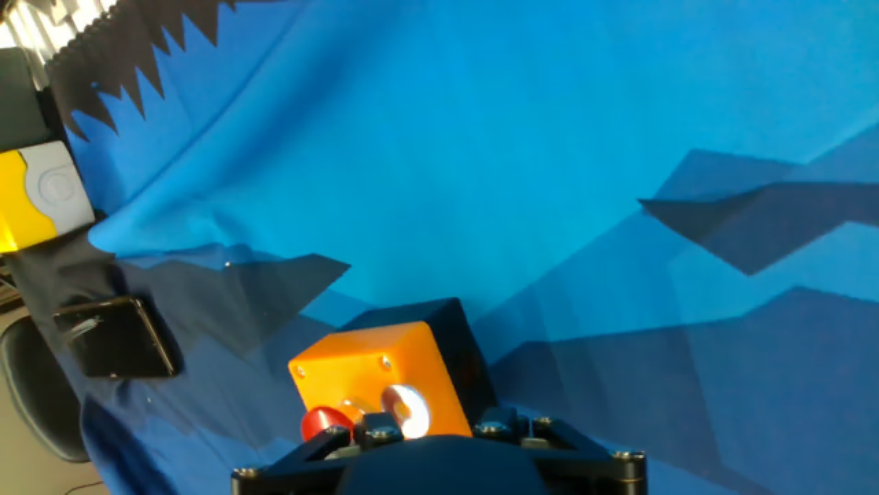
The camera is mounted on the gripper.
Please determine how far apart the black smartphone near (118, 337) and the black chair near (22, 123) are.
About 19.4 centimeters apart.
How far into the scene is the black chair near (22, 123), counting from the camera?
Estimated at 49.2 centimeters.
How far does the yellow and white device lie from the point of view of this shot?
About 48.7 centimeters from the camera.
